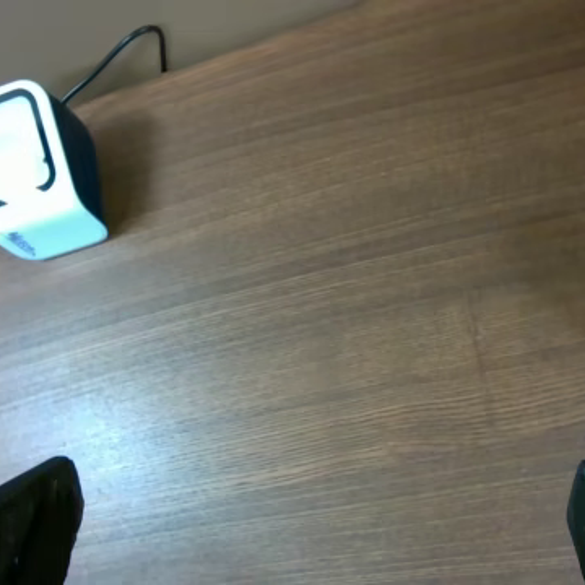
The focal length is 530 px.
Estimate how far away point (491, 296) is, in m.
0.380
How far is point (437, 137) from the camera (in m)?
0.421
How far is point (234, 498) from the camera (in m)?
0.382
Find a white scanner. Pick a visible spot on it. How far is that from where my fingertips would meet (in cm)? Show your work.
Where the fingertips would meet: at (323, 484), depth ≈ 9.5 cm
White scanner: at (21, 135), depth ≈ 41.4 cm
Forward = object depth − fingertip depth = 41.4 − 9.5 = 31.9 cm
Right of the fingertips ≈ -23.9 cm
Down from the fingertips ≈ -15.8 cm
Straight-line distance = √(forward² + right² + down²) = √(31.9² + (-23.9)² + (-15.8)²) = 42.9 cm
